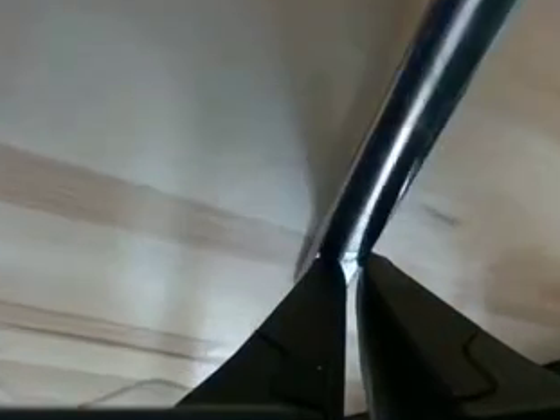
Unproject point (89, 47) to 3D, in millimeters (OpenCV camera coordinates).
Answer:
(-23, -19, 70)

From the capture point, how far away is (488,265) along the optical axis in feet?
0.397

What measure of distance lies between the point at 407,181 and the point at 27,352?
0.142 metres

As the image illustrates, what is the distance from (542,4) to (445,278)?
0.076 m

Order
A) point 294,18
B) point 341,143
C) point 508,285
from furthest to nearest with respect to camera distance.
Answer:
1. point 508,285
2. point 341,143
3. point 294,18

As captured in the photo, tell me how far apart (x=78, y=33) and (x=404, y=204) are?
0.059 meters

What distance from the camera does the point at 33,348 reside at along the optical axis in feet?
0.592

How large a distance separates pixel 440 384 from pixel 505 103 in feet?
0.124

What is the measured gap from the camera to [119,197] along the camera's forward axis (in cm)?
10.0

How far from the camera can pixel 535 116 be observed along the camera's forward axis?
3.07 inches

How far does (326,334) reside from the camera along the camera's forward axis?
0.074 m

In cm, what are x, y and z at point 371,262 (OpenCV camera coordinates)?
(1.6, 0.9, 10.1)

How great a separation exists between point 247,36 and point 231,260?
0.204 feet

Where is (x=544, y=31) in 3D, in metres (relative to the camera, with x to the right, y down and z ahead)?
(0.030, -0.020, 0.065)

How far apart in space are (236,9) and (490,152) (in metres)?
0.044

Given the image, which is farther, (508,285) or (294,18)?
(508,285)

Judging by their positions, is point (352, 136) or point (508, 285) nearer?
point (352, 136)

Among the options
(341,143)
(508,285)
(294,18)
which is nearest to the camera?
(294,18)

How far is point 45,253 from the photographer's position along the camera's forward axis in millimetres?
121

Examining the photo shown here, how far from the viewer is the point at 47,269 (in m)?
0.127

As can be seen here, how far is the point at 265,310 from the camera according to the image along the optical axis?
0.147 m

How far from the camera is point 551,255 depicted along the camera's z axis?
115mm

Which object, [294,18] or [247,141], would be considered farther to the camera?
[247,141]
